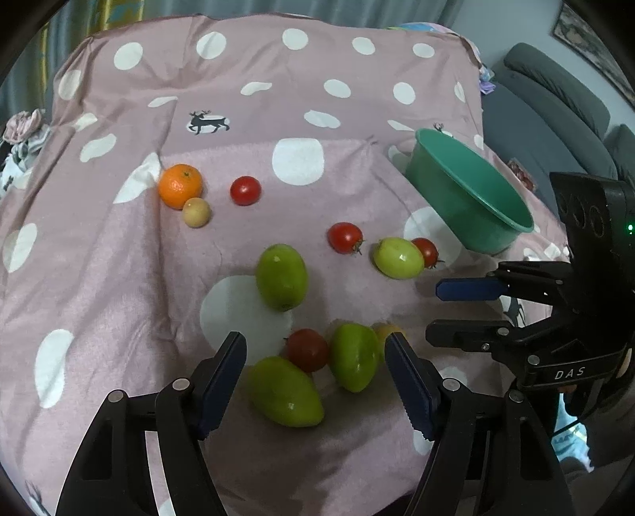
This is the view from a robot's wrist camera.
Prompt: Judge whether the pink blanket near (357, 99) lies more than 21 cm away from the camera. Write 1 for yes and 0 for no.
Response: 1

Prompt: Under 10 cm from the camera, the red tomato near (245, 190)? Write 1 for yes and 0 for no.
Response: 0

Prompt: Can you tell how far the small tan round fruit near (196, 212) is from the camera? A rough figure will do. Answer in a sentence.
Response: The small tan round fruit near (196, 212) lies at roughly 19 cm from the camera.

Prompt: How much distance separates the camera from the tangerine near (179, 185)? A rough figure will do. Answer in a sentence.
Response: The z-distance from the camera to the tangerine near (179, 185) is 18 cm.

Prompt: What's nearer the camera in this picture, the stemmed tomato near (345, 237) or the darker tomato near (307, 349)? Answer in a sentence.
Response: Out of the stemmed tomato near (345, 237) and the darker tomato near (307, 349), closest to the camera is the darker tomato.

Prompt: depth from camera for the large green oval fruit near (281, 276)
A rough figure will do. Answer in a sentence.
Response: Looking through the camera, the large green oval fruit near (281, 276) is about 16 cm away.

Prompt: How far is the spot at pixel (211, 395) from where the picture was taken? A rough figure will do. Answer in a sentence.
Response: In camera coordinates, the spot at pixel (211, 395) has a depth of 7 cm.

